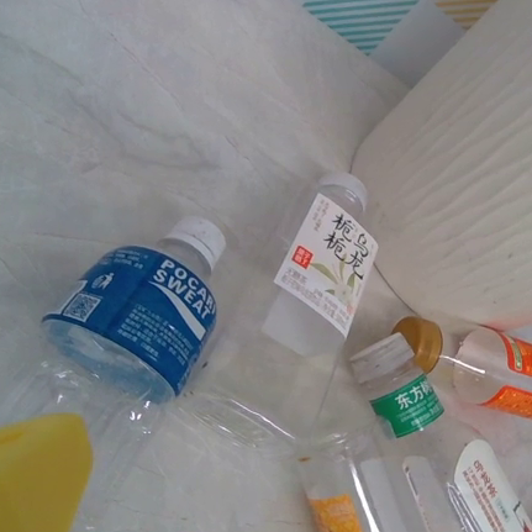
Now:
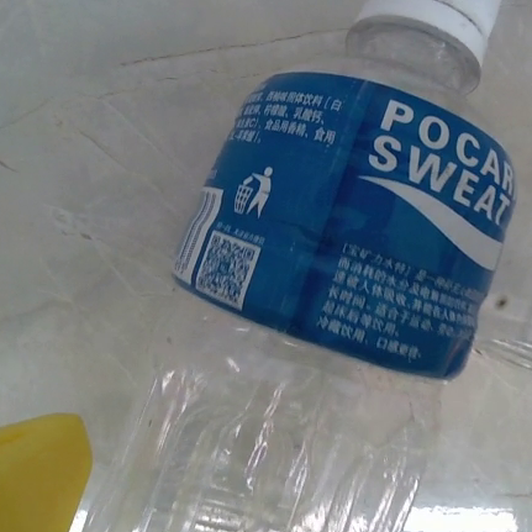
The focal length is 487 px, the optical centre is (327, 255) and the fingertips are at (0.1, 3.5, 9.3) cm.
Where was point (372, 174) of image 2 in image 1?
[153, 281]
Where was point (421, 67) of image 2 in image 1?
[185, 258]
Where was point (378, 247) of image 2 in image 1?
[150, 308]
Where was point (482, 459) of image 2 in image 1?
[190, 504]
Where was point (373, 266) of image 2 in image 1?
[146, 314]
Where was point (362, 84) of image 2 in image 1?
[157, 252]
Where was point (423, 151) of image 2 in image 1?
[175, 278]
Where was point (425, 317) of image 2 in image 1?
[164, 340]
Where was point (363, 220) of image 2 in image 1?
[146, 297]
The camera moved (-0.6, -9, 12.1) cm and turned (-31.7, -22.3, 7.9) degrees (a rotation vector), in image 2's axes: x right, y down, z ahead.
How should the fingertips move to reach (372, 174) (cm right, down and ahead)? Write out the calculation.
Same point in image 1: (153, 281)
Lens distortion: small
Corrected for the turn = (153, 281) rotated by (31.7, 22.3, -7.9) degrees = (330, 7)
Parallax in y = 7 - 174 = -167 px
Pixels from centre = 7 - 255 = -248 px
Depth = (focal length × move down - pixels from centre × move ahead) / parallax = (487 × (-9) - (-248) × 12.1) / (-167) = (-4383 - (-3000.8)) / (-167) = -1382.2 / (-167) = 8.3 cm
Right of the camera = (x - centre x) × depth / focal length = (372 - 327) × 8.3 / 487 = 0.8 cm
Down from the camera = (y - centre y) × depth / focal length = (174 - 255) × 8.3 / 487 = -1.4 cm
Offset = (right, down, depth) - fingertips = (0.8, -1.4, 8.3) - (0.1, 3.5, 9.3) = (0.7, -4.9, -1.0) cm
Between the fingers? no
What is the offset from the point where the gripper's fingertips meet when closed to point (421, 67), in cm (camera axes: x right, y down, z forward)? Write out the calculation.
Same point in image 1: (185, 258)
Lens distortion: small
Corrected for the turn = (185, 258) rotated by (31.7, 22.3, -7.9) degrees = (357, -29)
Parallax in y = -29 - 67 = -96 px
Pixels from centre = -29 - 255 = -284 px
Depth = (focal length × move down - pixels from centre × move ahead) / parallax = (487 × (-9) - (-284) × 12.1) / (-96) = (-4383 - (-3436.4)) / (-96) = -946.6 / (-96) = 9.9 cm
Right of the camera = (x - centre x) × depth / focal length = (421 - 327) × 9.9 / 487 = 1.9 cm
Down from the camera = (y - centre y) × depth / focal length = (67 - 255) × 9.9 / 487 = -3.8 cm
Offset = (right, down, depth) - fingertips = (1.9, -3.8, 9.9) - (0.1, 3.5, 9.3) = (1.8, -7.3, 0.6) cm
Between the fingers? no
